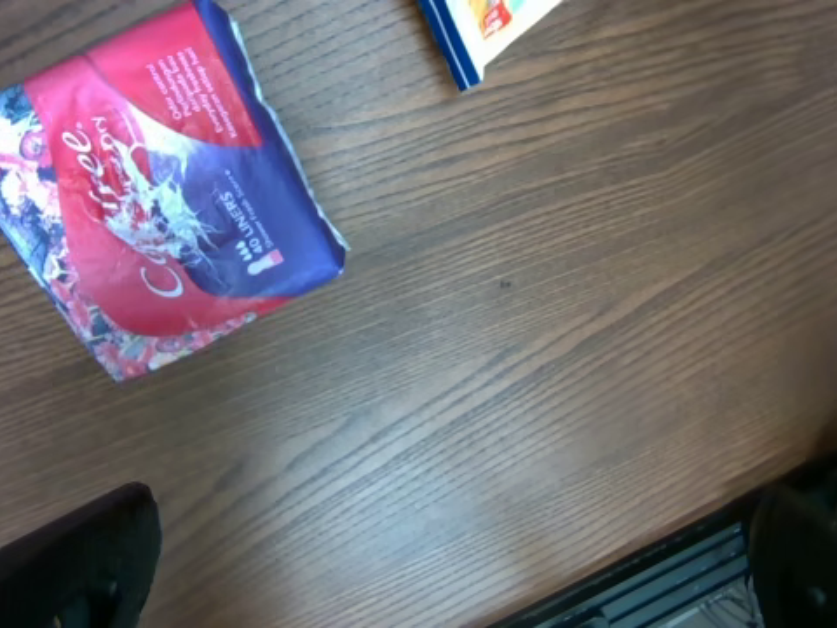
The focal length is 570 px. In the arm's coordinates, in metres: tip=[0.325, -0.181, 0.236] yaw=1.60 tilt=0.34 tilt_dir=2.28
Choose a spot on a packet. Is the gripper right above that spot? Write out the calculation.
Packet: pixel (126, 163)
Spot straight below the gripper: (329, 274)
Gap right in the picture ≈ -0.084 m
Gap up in the picture ≈ 0.059 m
Picture right, in the arm's axes = (cos(yaw), sin(yaw)) = (cos(1.60), sin(1.60)) = (-0.029, 1.000)
Picture up, in the arm's axes = (-sin(yaw), cos(yaw)) = (-1.000, -0.029)
Move = gap right · picture right + gap up · picture up = -0.084 · (-0.029, 1.000) + 0.059 · (-1.000, -0.029) = (-0.057, -0.086) m
Goal = tip + move = (0.325, -0.181) + (-0.057, -0.086) = (0.268, -0.267) m
Length of the move = √((-0.057)² + (-0.086)²) = 0.103 m
Lined up (within 0.02 m)? 0.103 ≥ 0.02, so no
